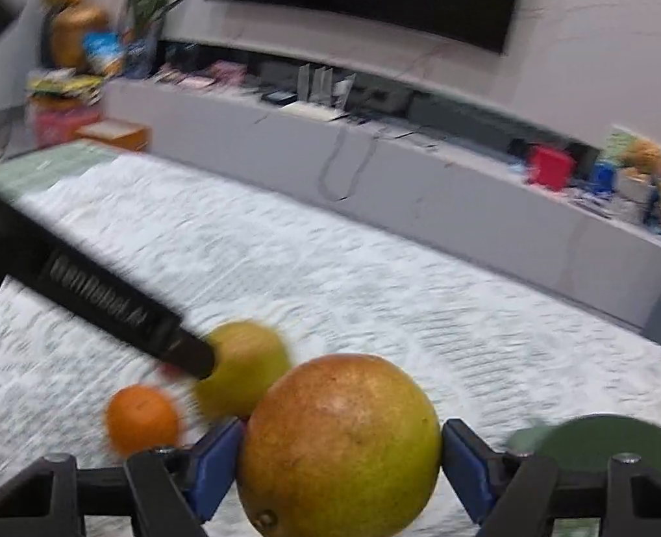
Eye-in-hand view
Query: What's the distance from my viewpoint to the point at (x=617, y=199)? Reply in plain English.
Result: The image puts the point at (x=617, y=199) at a depth of 149 centimeters.
Query: What's the range from the camera to the point at (x=205, y=48)? Reply in plain English.
Result: Along the camera's viewing axis, the point at (x=205, y=48) is 206 centimeters out.
Query: Work out how far the point at (x=489, y=22) is from the camera's viewpoint. Reply in plain English.
Result: The camera is separated from the point at (x=489, y=22) by 144 centimeters.
Query: How much deeper does the point at (x=350, y=381) sit in the image than the point at (x=508, y=529)? Reply in plain English.
Result: Along the viewing axis, the point at (x=350, y=381) lies beyond the point at (x=508, y=529) by 6 centimeters.
Query: What's the depth to the point at (x=22, y=397)? Reply in plain English.
Result: The point at (x=22, y=397) sits 27 centimeters from the camera.
